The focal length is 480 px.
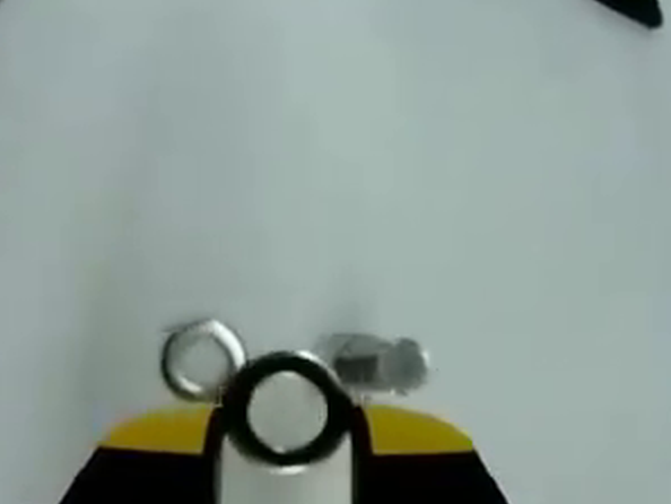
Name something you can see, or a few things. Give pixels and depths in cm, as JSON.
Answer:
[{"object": "big bolt", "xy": [373, 365], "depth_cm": 14.4}, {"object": "washer", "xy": [283, 412], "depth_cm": 19.3}]

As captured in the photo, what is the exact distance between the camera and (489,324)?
0.22 meters

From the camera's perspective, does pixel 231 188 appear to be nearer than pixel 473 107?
Yes

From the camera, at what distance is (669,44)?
1.112ft

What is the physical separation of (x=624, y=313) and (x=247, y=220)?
0.729 ft

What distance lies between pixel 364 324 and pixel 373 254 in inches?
1.27

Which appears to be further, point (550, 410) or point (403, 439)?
point (550, 410)

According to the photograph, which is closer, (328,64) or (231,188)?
(231,188)

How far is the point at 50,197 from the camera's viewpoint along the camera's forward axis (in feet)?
0.62

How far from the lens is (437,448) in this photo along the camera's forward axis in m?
0.09

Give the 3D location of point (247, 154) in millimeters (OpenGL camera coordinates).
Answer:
(-41, 45, -216)

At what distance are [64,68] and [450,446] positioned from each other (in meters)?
0.24

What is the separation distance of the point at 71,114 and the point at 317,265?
140 mm

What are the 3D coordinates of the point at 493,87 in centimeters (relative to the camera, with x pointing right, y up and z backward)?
(9.6, 9.5, -26.2)

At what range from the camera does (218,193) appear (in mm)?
209

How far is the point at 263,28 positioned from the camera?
23.6 centimetres

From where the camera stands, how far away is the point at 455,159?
0.24m

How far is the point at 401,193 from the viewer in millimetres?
230
